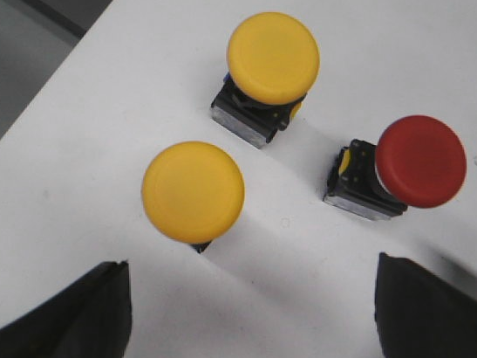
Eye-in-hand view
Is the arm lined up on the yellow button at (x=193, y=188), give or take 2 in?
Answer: Yep
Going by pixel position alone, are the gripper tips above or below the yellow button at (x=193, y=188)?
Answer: Below
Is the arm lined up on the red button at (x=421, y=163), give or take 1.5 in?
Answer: Nope
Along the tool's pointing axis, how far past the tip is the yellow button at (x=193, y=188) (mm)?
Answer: 52 mm
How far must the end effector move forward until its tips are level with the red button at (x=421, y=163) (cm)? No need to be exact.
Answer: 7 cm
